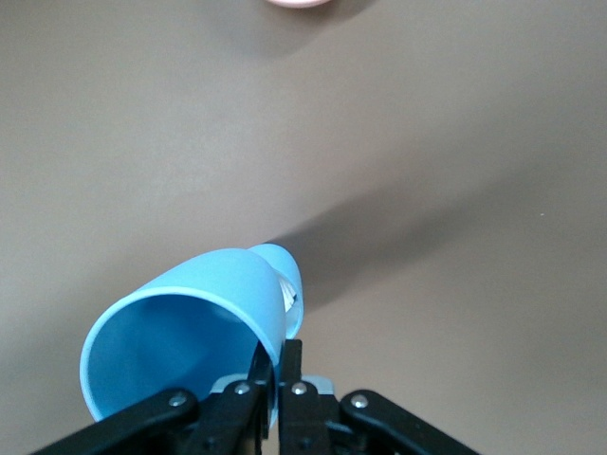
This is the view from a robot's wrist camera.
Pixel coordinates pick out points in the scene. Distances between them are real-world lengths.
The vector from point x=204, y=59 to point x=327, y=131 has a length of 136 mm.
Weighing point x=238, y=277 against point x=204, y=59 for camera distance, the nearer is point x=238, y=277.
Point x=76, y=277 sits 398 mm from the camera.
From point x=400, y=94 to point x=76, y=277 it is 390 mm.
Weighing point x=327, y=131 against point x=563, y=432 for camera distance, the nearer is point x=327, y=131.
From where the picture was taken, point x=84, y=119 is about 363 mm away.
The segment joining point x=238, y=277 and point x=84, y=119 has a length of 307 mm.
